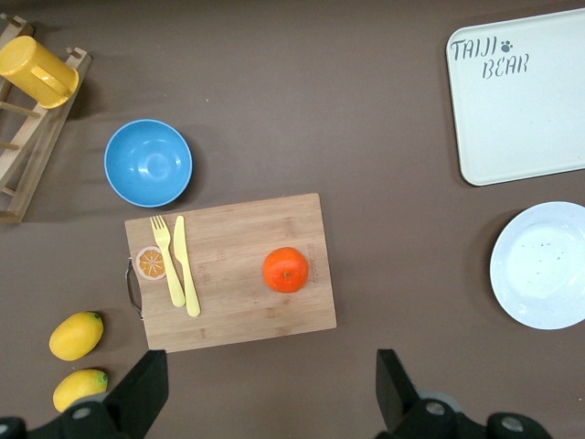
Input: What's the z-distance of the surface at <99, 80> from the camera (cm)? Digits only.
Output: 58
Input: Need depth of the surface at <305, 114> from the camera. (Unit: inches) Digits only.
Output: 24
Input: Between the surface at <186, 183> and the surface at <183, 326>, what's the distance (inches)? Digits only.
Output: 10
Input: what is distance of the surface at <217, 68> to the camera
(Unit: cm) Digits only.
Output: 59
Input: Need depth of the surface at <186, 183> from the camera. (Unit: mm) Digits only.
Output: 561
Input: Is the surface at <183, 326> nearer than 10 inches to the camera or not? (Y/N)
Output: N.
